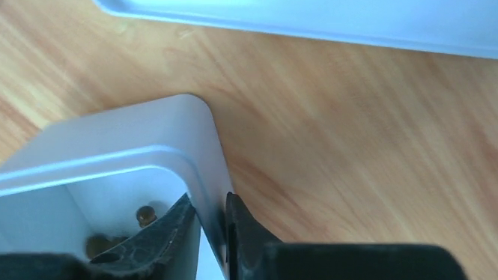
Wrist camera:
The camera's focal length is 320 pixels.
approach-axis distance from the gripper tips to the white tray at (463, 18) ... 3.0 centimeters
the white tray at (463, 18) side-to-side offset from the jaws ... right 9.1 centimeters
